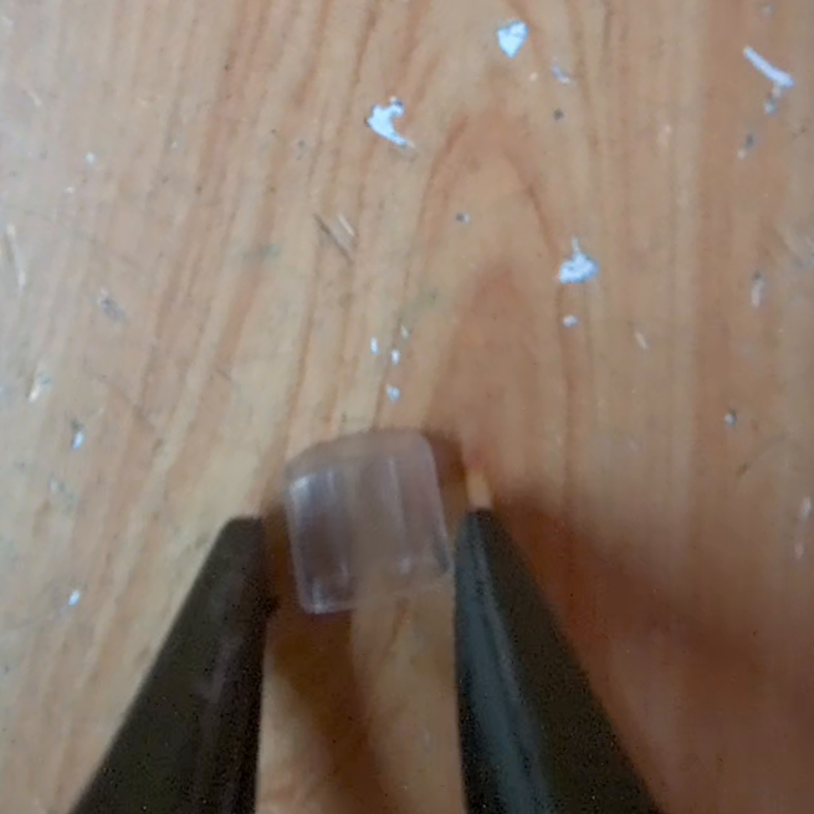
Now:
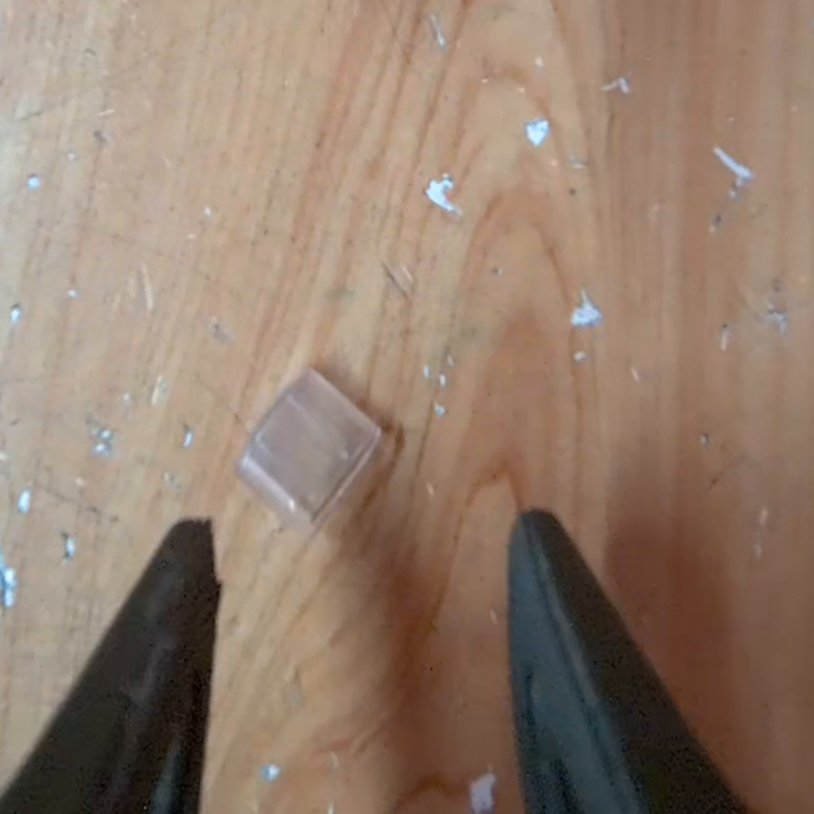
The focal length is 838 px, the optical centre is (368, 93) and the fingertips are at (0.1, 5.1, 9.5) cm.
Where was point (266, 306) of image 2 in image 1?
[169, 273]
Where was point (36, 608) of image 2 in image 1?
out of view
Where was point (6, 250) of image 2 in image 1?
out of view
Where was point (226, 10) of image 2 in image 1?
out of view
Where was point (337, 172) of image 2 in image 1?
[253, 100]
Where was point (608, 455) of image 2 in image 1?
[607, 440]
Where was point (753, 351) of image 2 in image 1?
[794, 305]
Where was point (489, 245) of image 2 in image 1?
[450, 186]
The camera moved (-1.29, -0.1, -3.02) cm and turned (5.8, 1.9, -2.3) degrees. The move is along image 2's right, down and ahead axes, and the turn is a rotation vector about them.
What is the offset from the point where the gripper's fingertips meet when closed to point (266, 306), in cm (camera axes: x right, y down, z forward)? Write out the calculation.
Same point in image 1: (169, 273)
Lens distortion: small
Without the rotation = (169, 273) rotated by (-5.8, -1.9, 2.3) degrees = (124, 357)
Disparity in x = 124 - 266 = -142 px
Pixels from centre = 124 - 368 = -244 px
Depth = (focal length · move right - pixels from centre · move ahead) / disparity = (838 · (-1.29) - (-244) · (-3.02)) / (-142) = (-1081.02 - 736.88) / (-142) = -1817.9 / (-142) = 12.8 cm
Right of the camera ≈ -1.6 cm
Down from the camera ≈ 3.0 cm
From the fingertips = (right, down, depth) - fingertips = (-1.6, 3.0, 12.8) - (0.1, 5.1, 9.5) = (-1.7, -2.1, 3.3) cm
Would the fingertips close on that exact spot? no
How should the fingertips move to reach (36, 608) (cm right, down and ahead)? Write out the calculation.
Same point in image 1: out of view, so can't triangulate
Estimated depth ≈ 12.1 cm
Right of the camera ≈ -4.8 cm
Down from the camera ≈ 7.0 cm
From the fingertips = (right, down, depth) - fingertips = (-4.8, 7.0, 12.1) - (0.1, 5.1, 9.5) = (-4.9, 1.9, 2.6) cm
Would the fingertips close on that exact spot? no
